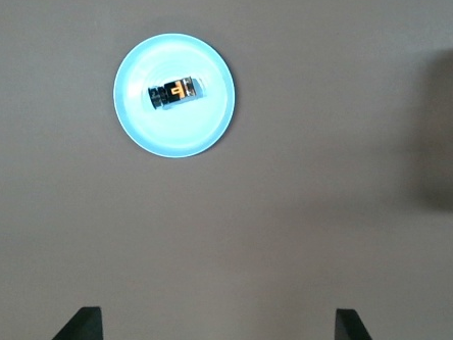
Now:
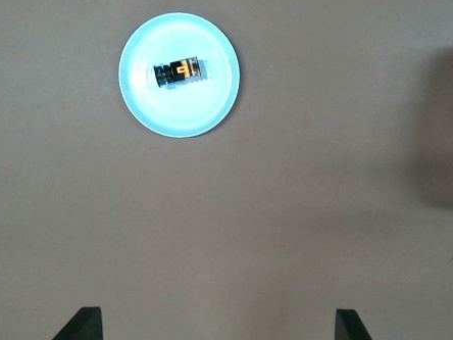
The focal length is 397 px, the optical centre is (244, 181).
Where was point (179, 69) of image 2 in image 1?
[173, 90]
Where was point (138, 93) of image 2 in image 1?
[134, 115]
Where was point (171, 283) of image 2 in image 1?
[180, 301]
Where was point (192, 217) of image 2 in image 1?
[196, 236]
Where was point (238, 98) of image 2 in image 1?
[234, 114]
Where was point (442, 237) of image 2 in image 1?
[448, 240]
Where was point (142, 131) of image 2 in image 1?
[141, 152]
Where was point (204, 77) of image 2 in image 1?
[199, 95]
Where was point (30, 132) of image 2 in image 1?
[29, 160]
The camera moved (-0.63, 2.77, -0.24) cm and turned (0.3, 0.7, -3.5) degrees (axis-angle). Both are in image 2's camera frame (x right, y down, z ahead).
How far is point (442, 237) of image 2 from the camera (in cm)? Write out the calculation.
Match in image 1: (448, 240)
Lens distortion: small
With the camera's turn undone = (448, 240) rotated by (-0.3, -0.7, 3.5) degrees = (438, 254)
Parallax in y = 254 − 237 = 17 px
Pixels from centre = 254 − 181 = 73 px
Depth = (focal length × move down − pixels from centre × move ahead) ÷ parallax = (397 × 2.77 − 73 × (-0.24)) ÷ 17 = (1099.69 − (-17.52)) ÷ 17 = 1117.21 ÷ 17 = 65.7 cm
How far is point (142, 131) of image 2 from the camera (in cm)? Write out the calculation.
Match in image 1: (141, 152)
Lens distortion: small
With the camera's turn undone = (141, 152) rotated by (-0.3, -0.7, 3.5) degrees = (138, 148)
Parallax in y = 148 − 131 = 17 px
Pixels from centre = 148 − 181 = -33 px
Depth = (focal length × move down − pixels from centre × move ahead) ÷ parallax = (397 × 2.77 − (-33) × (-0.24)) ÷ 17 = (1099.69 − 7.92) ÷ 17 = 1091.77 ÷ 17 = 64.2 cm
